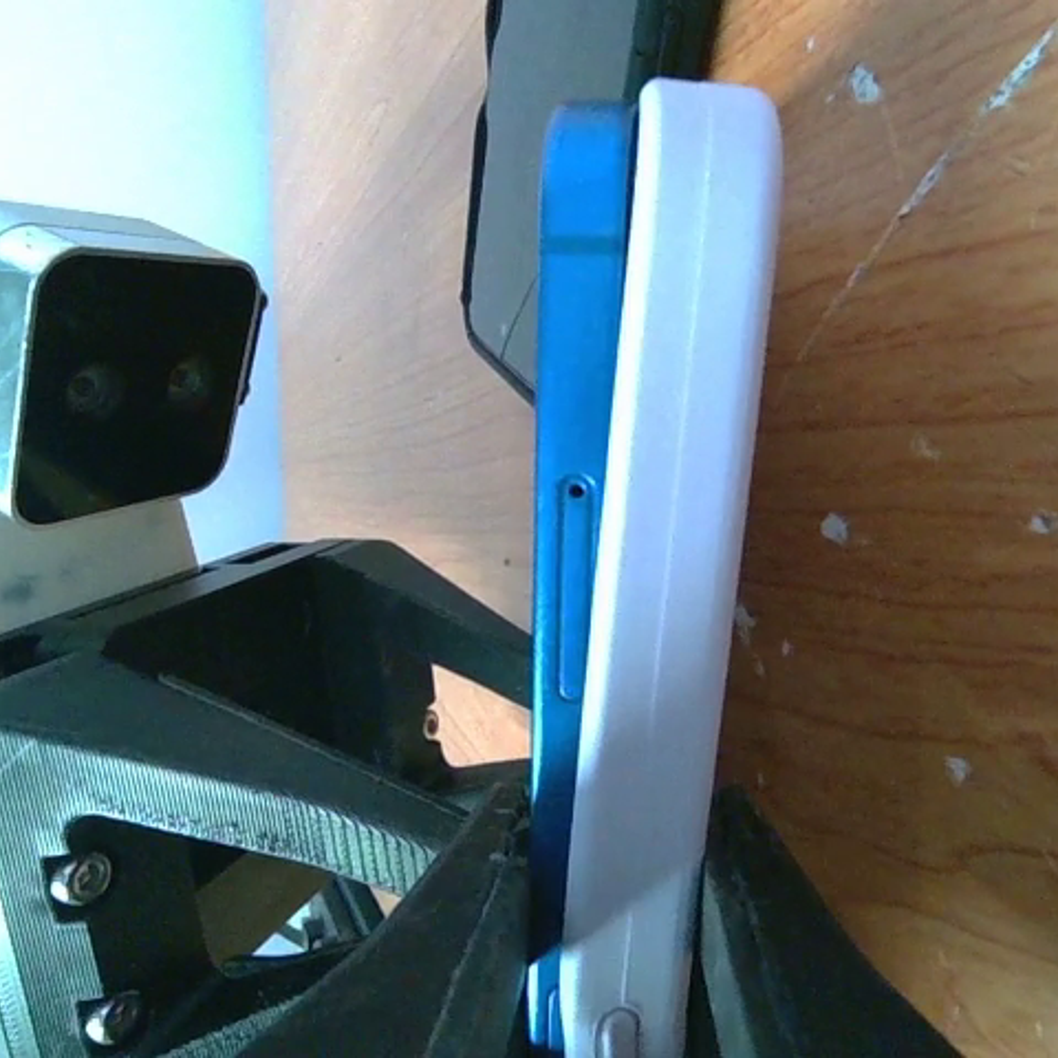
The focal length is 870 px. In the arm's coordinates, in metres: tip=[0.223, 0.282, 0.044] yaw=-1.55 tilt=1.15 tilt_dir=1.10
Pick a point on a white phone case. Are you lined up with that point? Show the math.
White phone case: pixel (664, 441)
Where the gripper would land if it went straight down: (867, 769)
Error right in the picture ≈ 0.020 m (as if seen from straight overhead; perspective puts the point's pixel left of the landing spot)
Error up in the picture ≈ 0.040 m
Picture right, in the arm's axes = (cos(yaw), sin(yaw)) = (cos(-1.55), sin(-1.55)) = (0.021, -1.000)
Picture up, in the arm's axes = (-sin(yaw), cos(yaw)) = (1.000, 0.021)
Move = error right · picture right + error up · picture up = 0.020 · (0.021, -1.000) + 0.040 · (1.000, 0.021) = (0.040, -0.019) m
Goal = tip + move = (0.223, 0.282) + (0.040, -0.019) = (0.263, 0.263) m
Length of the move = √(0.040² + (-0.019)²) = 0.044 m
Lined up (within 0.02 m)? 0.044 ≥ 0.02, so no
